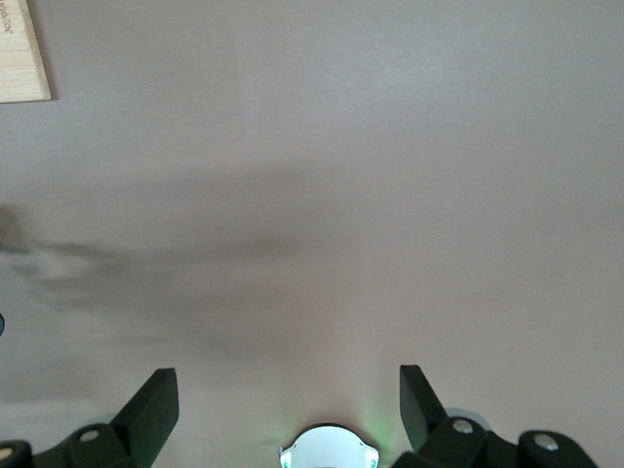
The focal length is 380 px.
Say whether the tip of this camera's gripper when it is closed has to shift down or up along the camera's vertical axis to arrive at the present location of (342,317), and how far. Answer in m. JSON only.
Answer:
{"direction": "down", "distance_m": 0.079}

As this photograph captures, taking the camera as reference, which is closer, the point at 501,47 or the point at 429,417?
the point at 429,417

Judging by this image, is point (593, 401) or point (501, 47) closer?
point (501, 47)

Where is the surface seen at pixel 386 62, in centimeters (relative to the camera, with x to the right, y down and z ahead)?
(9.9, -23.8, 51.7)

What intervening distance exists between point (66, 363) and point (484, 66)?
2.789 feet

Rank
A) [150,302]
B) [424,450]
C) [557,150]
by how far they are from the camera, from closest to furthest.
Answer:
1. [424,450]
2. [557,150]
3. [150,302]

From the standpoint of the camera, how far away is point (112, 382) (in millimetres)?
699

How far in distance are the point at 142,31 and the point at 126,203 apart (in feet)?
0.818

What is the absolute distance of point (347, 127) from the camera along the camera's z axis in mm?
545

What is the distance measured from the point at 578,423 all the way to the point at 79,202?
95.8 centimetres

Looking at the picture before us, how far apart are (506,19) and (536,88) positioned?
102mm

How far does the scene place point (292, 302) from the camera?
0.636 m

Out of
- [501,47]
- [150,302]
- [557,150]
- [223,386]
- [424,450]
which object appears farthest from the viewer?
[223,386]

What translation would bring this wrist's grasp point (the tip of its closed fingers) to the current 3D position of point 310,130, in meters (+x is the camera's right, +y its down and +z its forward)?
(0.005, -0.213, 0.384)

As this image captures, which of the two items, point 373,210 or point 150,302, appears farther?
point 150,302

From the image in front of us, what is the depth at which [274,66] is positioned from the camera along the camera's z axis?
0.523 metres

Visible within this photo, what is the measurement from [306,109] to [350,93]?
0.216 feet

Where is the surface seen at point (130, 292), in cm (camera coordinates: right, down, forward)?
(-31.4, 9.8, 63.9)

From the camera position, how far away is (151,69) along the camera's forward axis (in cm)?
52.8

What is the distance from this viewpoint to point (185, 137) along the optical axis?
21.90 inches

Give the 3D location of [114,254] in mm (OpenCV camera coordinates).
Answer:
(-329, 32, 618)

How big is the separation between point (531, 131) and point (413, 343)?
0.384 m

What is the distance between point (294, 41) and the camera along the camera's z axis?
512mm

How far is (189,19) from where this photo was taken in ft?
1.663

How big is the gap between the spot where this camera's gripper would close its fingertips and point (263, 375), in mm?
562

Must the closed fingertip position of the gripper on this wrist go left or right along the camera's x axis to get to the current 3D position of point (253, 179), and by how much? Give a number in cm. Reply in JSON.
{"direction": "left", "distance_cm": 8.1}

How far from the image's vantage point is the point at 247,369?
26.79 inches
